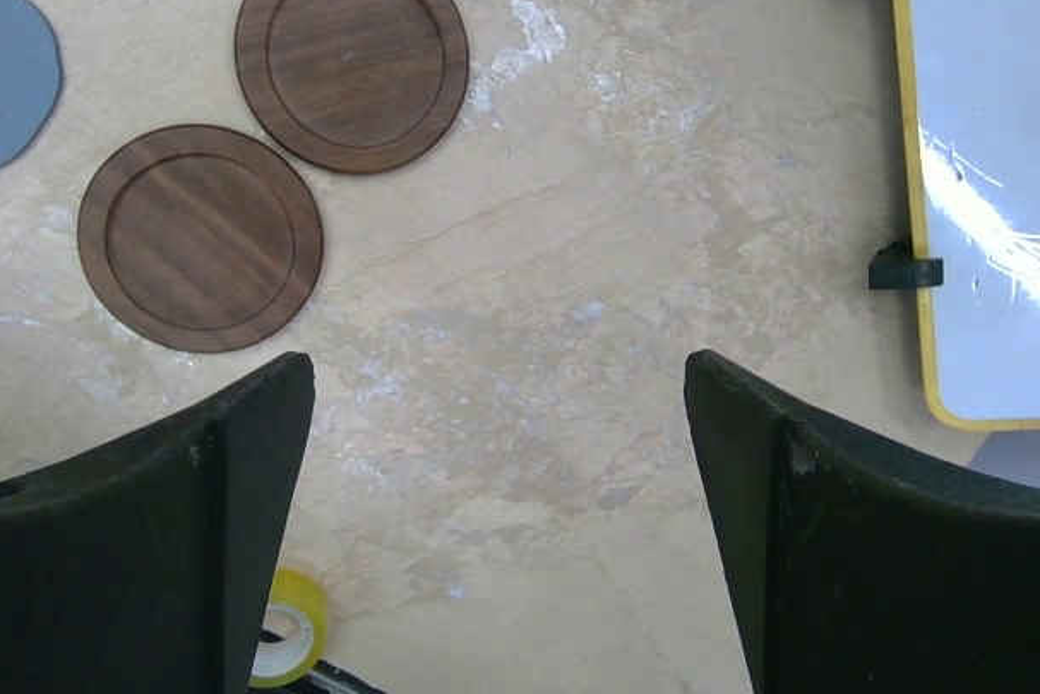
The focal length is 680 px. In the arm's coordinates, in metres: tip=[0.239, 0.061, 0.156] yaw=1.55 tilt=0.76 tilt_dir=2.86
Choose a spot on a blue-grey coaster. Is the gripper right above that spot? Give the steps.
Blue-grey coaster: pixel (2, 76)
Going straight down, the gripper lands at: (421, 273)
Offset right in the picture ~ -0.150 m
Offset up in the picture ~ 0.078 m
Picture right, in the arm's axes = (cos(yaw), sin(yaw)) = (cos(1.55), sin(1.55)) = (0.021, 1.000)
Picture up, in the arm's axes = (-sin(yaw), cos(yaw)) = (-1.000, 0.021)
Move = offset right * picture right + offset up * picture up = -0.150 * (0.021, 1.000) + 0.078 * (-1.000, 0.021) = (-0.081, -0.148) m
Target = tip + move = (0.239, 0.061) + (-0.081, -0.148) = (0.158, -0.087) m
Distance to move = sqrt((-0.081)**2 + (-0.148)**2) = 0.169 m
Lined up (within 0.02 m)? 0.169 >= 0.02, so no
